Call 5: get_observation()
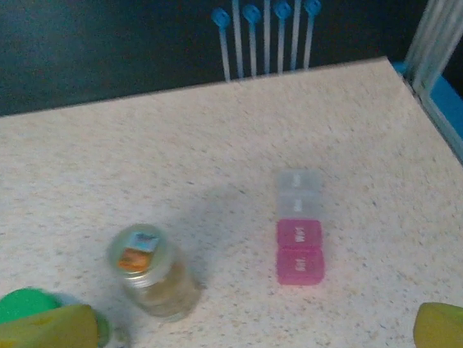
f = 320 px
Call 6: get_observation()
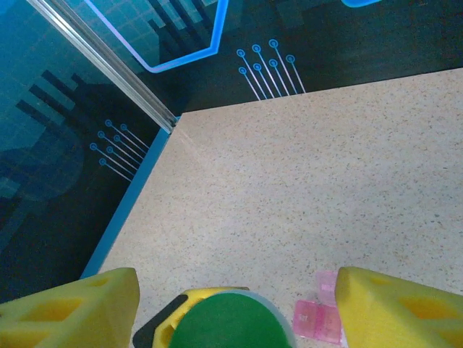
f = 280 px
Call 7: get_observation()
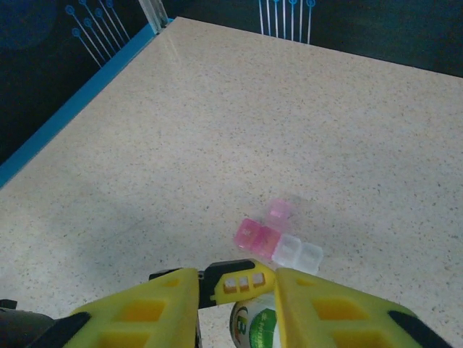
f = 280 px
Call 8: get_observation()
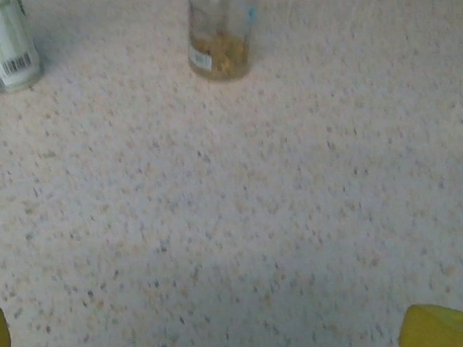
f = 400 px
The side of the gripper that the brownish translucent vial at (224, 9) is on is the right.
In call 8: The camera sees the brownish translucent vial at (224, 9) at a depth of 26.5 centimetres.
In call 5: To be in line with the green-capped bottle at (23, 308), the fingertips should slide 12.7 centimetres to the left.
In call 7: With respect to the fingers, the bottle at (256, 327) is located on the right.
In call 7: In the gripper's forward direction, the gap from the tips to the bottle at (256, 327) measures 5.0 centimetres.
